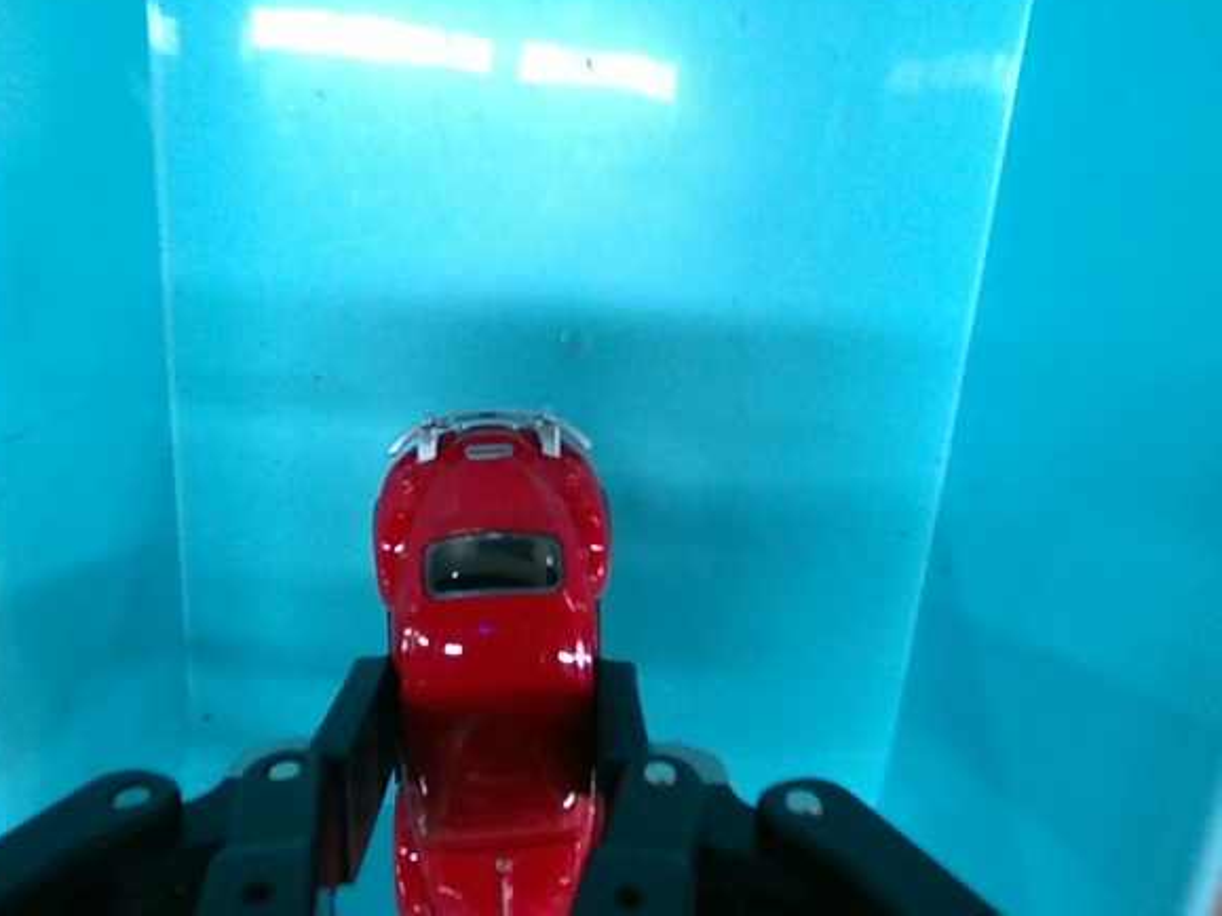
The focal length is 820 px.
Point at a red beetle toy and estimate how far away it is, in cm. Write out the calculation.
Location: (492, 541)
Opposite edges: (395, 663), (594, 663)
Apparent size = 594 - 395 = 199 px
Real size ≈ 3.4 cm
Distance from the camera = focal length · real size / apparent size = 820 · 3.4 / 199 = 14.0 cm
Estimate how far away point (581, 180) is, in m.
0.215
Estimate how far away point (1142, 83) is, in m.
0.169
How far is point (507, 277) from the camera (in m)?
0.221
